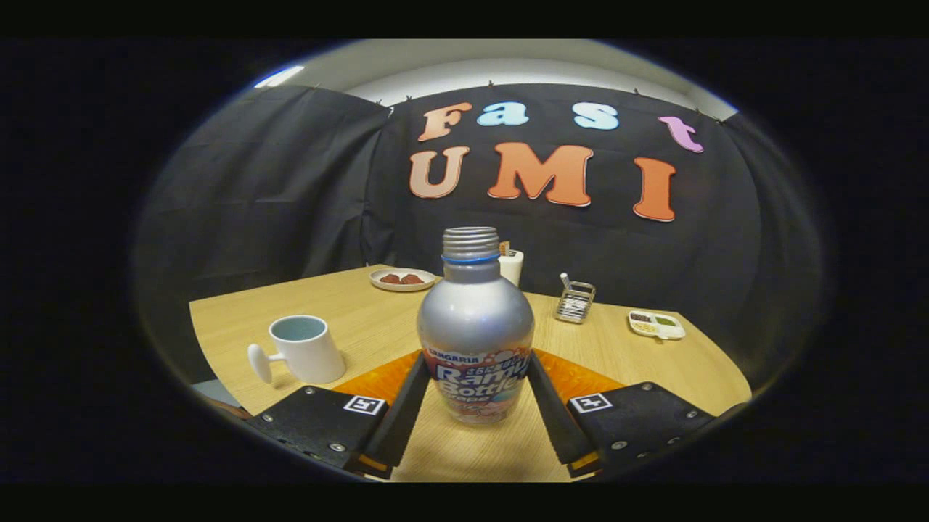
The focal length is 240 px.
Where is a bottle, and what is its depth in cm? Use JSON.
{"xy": [475, 320], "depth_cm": 10.4}
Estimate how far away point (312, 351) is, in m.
0.210
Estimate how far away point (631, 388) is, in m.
0.074
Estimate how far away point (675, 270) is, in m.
0.601
